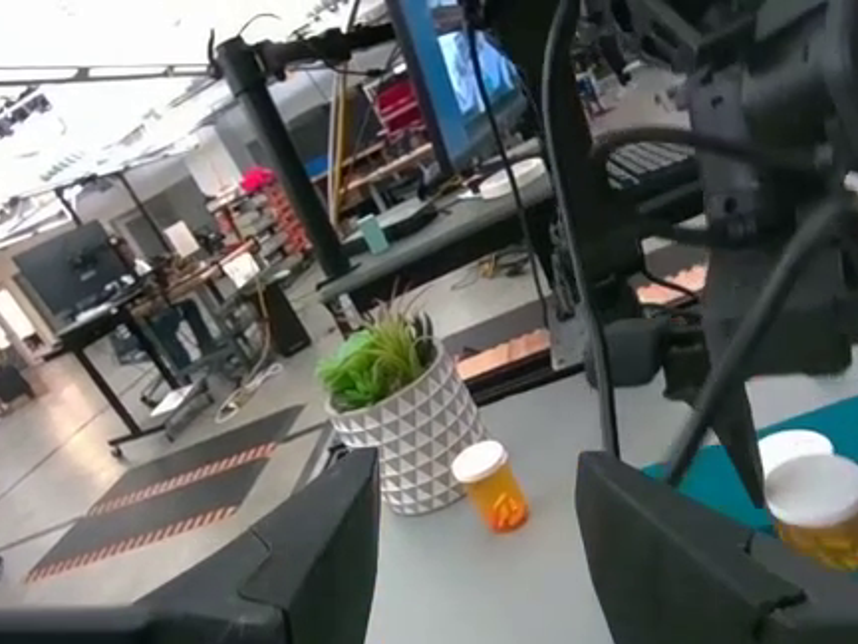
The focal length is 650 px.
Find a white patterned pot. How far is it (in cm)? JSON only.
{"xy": [420, 426], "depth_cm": 57.0}
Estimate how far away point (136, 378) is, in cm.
433.6
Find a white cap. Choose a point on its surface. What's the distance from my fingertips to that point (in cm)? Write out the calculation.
Where the fingertips would meet: pixel (482, 476), depth ≈ 11.0 cm
White cap: pixel (481, 458), depth ≈ 52.0 cm
Ahead = object depth - fingertip depth = 52.0 - 11.0 = 41.0 cm
Right of the fingertips ≈ 3.7 cm
Down from the fingertips ≈ 5.7 cm
Distance = √(ahead² + right² + down²) = √(41.0² + 3.7² + 5.7²) = 41.6 cm
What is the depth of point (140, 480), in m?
3.59
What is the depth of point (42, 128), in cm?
460.4
